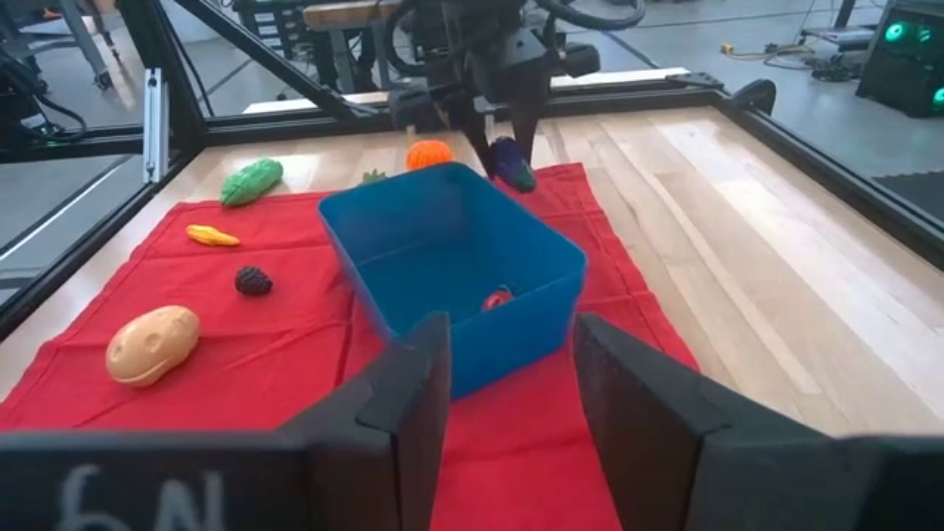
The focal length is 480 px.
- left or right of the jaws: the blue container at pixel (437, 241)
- I'd say left.
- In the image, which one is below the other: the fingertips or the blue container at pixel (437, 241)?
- The fingertips appear below the blue container at pixel (437, 241) in the image.
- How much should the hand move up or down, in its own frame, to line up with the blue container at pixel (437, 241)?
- You'd move 3.1 inches down.
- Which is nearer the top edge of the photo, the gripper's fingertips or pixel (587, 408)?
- The gripper's fingertips are nearer the top of the photo than pixel (587, 408).
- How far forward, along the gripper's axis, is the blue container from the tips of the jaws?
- I'd say 12.6 inches.
